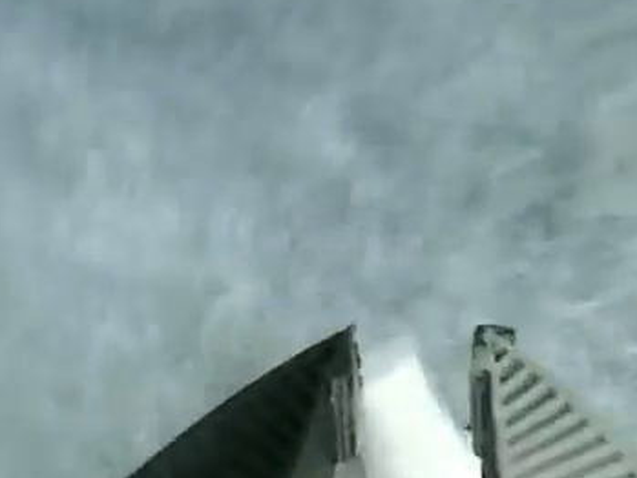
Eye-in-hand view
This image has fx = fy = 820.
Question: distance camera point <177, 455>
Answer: Approx. 10.3 cm.

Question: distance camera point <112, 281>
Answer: Approx. 15.4 cm.

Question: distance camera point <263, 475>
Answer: Approx. 10.0 cm.

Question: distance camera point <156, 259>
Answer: Approx. 15.1 cm.

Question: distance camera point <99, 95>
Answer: Approx. 14.0 cm.

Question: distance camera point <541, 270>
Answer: Approx. 14.2 cm.

